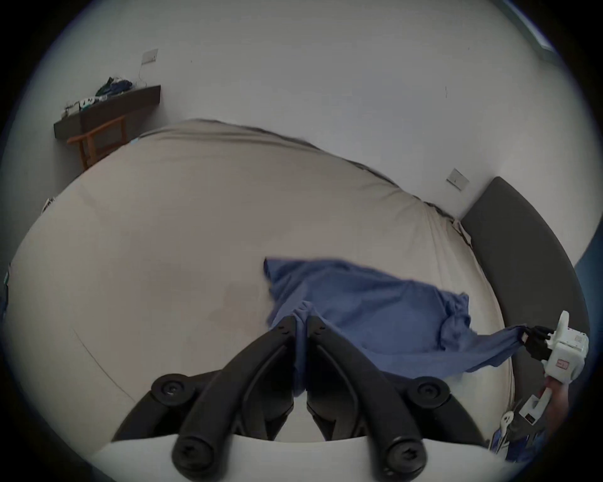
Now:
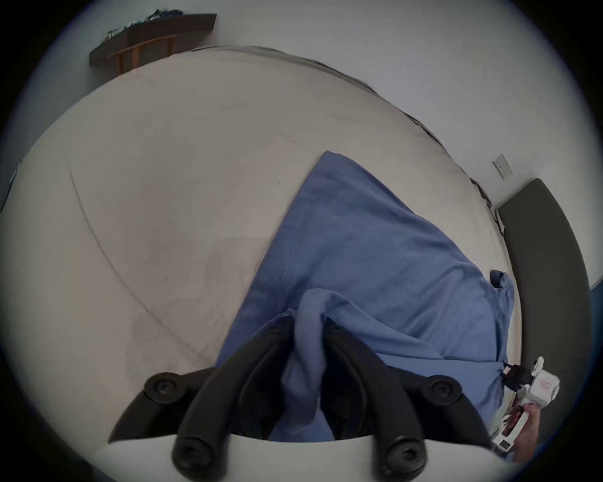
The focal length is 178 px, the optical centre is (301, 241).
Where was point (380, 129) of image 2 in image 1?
[308, 222]
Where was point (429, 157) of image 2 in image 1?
[369, 220]
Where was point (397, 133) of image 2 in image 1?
[330, 211]
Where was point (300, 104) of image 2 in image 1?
[224, 232]
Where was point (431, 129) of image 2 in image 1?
[377, 168]
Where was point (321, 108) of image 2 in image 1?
[244, 228]
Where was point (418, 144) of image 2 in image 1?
[356, 209]
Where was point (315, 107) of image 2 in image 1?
[238, 230]
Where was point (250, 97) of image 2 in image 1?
[181, 239]
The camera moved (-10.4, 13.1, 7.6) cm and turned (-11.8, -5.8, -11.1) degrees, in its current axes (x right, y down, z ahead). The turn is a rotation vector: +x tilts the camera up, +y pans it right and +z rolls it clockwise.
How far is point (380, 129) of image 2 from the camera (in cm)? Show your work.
Match in image 1: (308, 222)
Lens distortion: too large to triangulate
Estimated depth ≈ 33.0 cm
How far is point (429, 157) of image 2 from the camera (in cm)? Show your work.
Match in image 1: (369, 220)
Lens distortion: too large to triangulate
Estimated depth ≈ 40.4 cm
